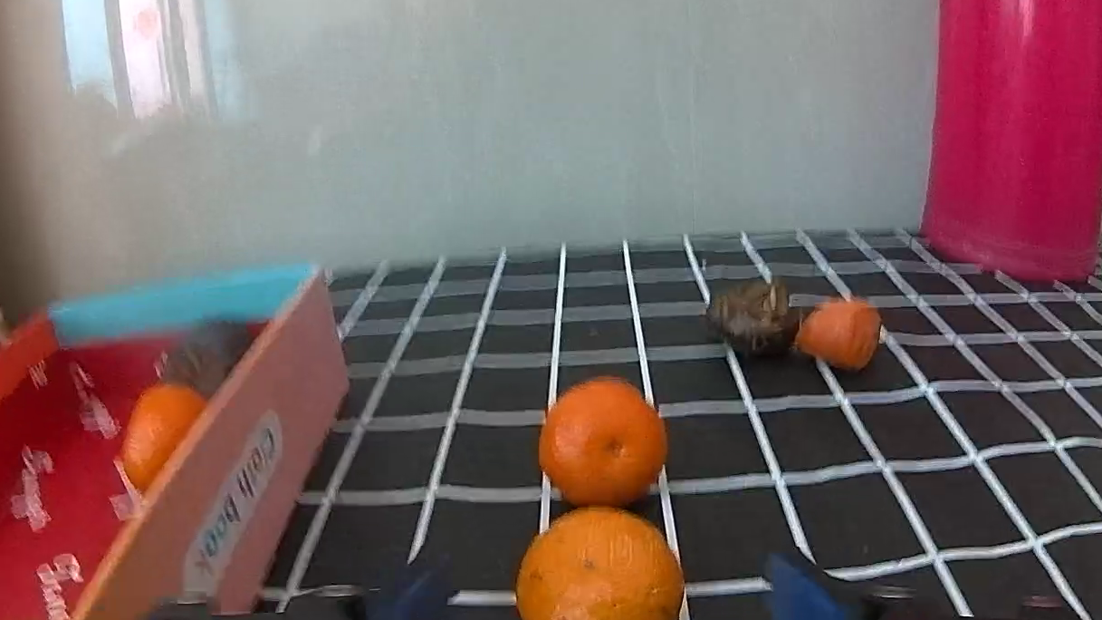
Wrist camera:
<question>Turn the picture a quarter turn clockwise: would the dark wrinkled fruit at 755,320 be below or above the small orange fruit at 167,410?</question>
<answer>Below</answer>
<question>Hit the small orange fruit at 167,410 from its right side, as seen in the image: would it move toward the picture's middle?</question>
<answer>No</answer>
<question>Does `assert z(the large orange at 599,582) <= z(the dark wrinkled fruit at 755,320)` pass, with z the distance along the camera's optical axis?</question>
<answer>Yes</answer>
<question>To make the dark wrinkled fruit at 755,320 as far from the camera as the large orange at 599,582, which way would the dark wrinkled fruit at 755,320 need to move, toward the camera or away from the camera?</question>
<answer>Toward the camera</answer>
